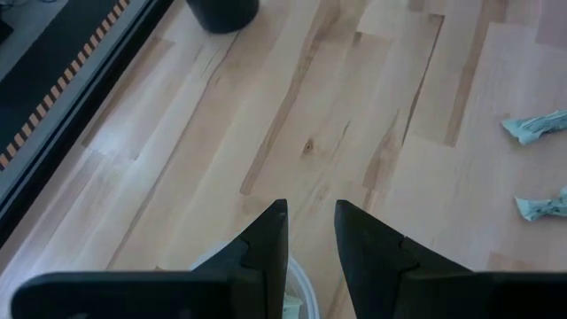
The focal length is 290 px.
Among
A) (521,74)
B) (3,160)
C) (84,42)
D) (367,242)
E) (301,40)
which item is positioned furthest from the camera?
(84,42)

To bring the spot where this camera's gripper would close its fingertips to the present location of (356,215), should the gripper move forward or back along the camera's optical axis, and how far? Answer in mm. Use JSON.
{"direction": "back", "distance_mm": 20}

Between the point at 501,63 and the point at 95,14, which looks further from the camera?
the point at 95,14

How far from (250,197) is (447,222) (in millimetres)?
176

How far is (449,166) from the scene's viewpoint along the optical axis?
0.254 metres

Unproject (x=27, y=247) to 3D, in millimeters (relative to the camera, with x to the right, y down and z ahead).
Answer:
(-281, 93, 308)

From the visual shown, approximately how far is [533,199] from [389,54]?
0.623 feet

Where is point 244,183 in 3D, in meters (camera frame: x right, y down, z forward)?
(-0.042, 0.022, 0.286)

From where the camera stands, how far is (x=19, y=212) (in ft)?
1.050

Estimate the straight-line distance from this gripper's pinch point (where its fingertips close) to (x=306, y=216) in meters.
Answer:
0.156

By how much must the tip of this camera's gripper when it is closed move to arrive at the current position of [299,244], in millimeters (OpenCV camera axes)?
(1, 54, 145)

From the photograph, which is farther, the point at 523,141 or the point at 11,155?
the point at 11,155

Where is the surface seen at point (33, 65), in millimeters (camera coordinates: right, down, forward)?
(-1589, -610, 1784)

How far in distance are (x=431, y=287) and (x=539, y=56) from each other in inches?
13.43

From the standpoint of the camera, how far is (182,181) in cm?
30.1

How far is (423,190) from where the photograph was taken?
0.823 ft

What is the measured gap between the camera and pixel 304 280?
0.197 meters

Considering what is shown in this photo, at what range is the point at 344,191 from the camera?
264 millimetres

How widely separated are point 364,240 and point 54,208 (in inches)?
14.77

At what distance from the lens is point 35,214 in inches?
12.67

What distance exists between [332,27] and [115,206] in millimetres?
318

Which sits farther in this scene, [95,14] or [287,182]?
[95,14]

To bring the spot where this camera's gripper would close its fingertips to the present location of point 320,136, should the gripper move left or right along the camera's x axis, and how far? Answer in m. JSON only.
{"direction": "right", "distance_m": 0.024}

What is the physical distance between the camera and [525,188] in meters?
0.236

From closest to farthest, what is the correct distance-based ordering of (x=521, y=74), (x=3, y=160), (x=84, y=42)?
1. (x=521, y=74)
2. (x=3, y=160)
3. (x=84, y=42)

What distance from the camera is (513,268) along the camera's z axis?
21.7cm

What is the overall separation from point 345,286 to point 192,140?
21.5cm
